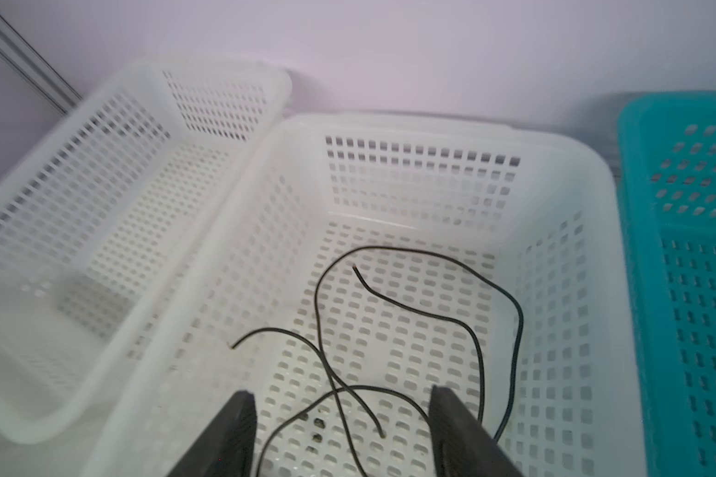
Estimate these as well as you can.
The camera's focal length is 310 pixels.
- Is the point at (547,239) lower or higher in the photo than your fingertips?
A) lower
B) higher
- B
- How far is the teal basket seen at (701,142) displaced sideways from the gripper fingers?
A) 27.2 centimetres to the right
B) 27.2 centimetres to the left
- A
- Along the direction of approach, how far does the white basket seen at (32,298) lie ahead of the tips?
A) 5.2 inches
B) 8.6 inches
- B
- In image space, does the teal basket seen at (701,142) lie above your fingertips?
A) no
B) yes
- B
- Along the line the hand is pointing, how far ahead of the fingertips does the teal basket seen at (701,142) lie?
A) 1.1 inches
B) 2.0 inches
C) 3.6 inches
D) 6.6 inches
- D
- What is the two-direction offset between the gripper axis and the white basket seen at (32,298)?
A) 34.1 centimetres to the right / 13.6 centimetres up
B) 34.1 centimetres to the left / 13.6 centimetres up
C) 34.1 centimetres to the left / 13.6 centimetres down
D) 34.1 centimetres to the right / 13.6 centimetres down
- C
